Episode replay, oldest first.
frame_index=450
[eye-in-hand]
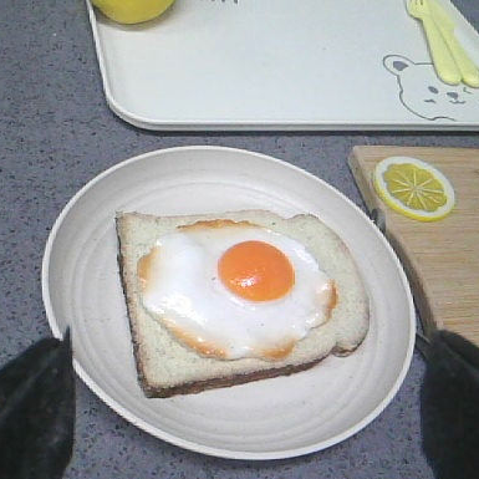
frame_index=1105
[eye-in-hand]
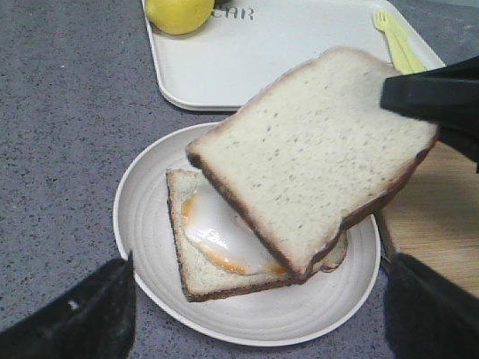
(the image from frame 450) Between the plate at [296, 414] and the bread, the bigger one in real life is the plate.
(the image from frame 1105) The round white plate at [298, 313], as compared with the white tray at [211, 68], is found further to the right in the image.
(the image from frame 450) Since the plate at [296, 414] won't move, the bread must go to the right in the image to meet it.
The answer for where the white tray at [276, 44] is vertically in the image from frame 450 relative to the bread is up.
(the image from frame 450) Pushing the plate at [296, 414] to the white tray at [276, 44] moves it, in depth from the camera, farther
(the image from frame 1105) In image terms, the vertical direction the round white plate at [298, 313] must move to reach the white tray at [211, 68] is up.
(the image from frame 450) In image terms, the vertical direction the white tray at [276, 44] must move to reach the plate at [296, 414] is down.
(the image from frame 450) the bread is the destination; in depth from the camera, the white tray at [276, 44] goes closer
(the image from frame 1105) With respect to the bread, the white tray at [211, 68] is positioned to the left in the frame.
